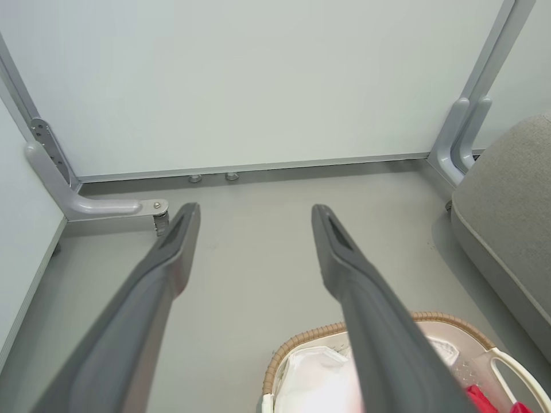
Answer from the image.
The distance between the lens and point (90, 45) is 49.2 cm.
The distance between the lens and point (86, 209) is 52.3 cm.
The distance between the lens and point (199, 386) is 40.6 cm.
